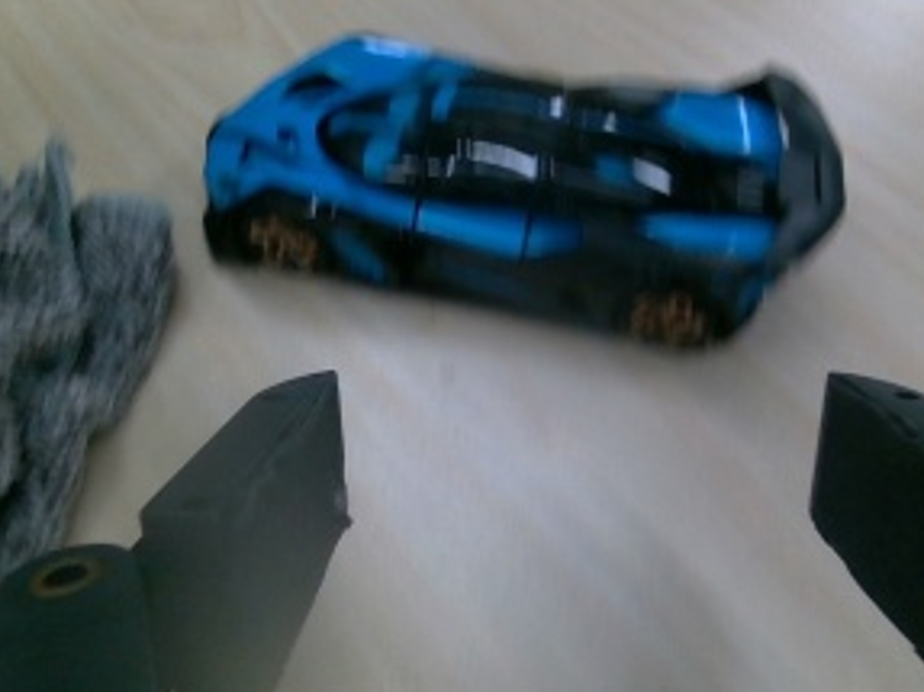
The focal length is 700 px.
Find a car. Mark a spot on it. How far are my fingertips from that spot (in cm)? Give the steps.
Where the fingertips would meet: pixel (572, 416), depth ≈ 11.2 cm
Car: pixel (610, 207), depth ≈ 15.1 cm
Forward = object depth - fingertip depth = 15.1 - 11.2 = 3.9 cm
Right of the fingertips ≈ 1.1 cm
Down from the fingertips ≈ -4.3 cm
Distance = sqrt(forward^2 + right^2 + down^2) = sqrt(3.9^2 + 1.1^2 + (-4.3)^2) = 5.9 cm
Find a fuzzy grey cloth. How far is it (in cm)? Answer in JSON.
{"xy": [4, 300], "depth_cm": 12.8}
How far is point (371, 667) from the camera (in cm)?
12.5
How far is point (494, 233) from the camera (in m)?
0.152
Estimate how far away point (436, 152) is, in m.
0.157
